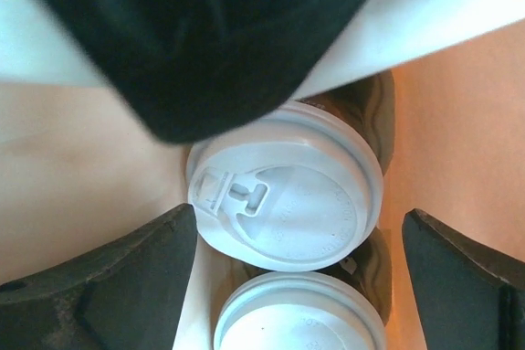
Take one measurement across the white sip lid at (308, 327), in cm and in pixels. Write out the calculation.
Actual span ≈ 6.3 cm
Opposite edges: (216, 327), (383, 327)
Span in pixels = 383 - 216 = 167 px
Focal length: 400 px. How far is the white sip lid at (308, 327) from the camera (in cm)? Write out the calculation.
Distance from the camera = focal length × actual span / span in pixels = 400 × 6.3 / 167 = 15.1 cm
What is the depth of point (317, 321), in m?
0.144
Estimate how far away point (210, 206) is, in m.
0.135
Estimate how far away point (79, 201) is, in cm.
12.1
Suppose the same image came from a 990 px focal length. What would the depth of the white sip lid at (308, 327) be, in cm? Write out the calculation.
Distance from the camera = focal length × actual span / span in pixels = 990 × 6.3 / 167 = 37.3 cm
